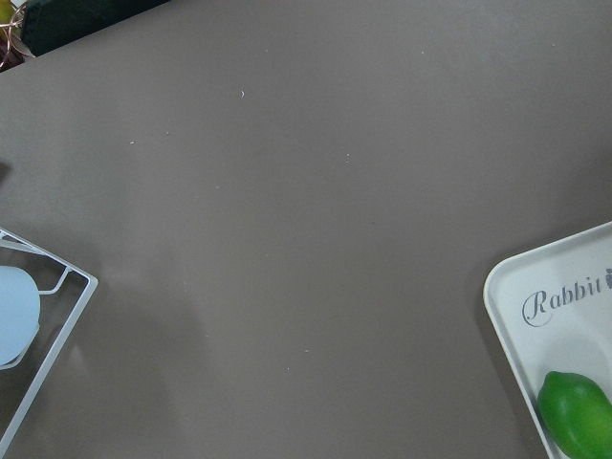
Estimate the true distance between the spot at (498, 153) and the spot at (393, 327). 0.188 m.
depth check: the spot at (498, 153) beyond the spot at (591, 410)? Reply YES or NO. YES.
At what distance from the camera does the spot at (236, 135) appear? 0.436 m.
